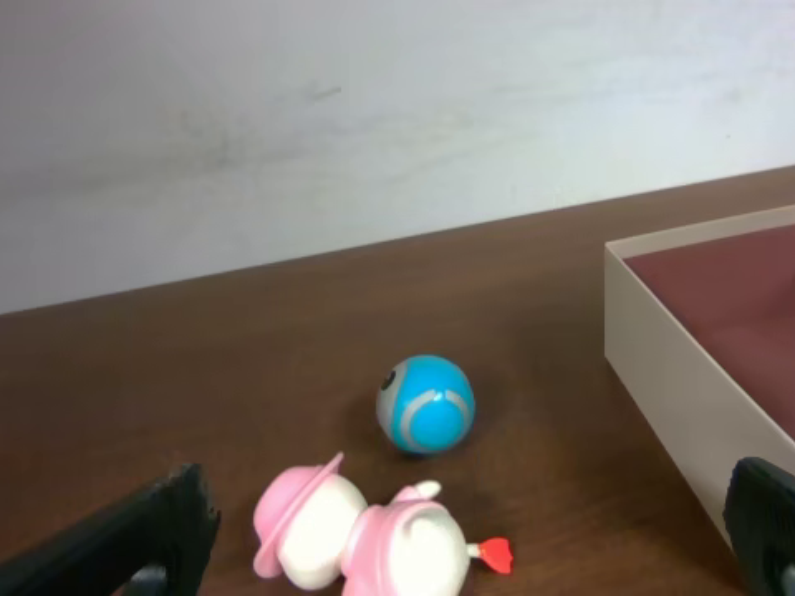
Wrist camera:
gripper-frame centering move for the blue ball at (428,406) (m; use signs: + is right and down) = (-0.026, 0.115)
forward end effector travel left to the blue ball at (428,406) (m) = 0.175
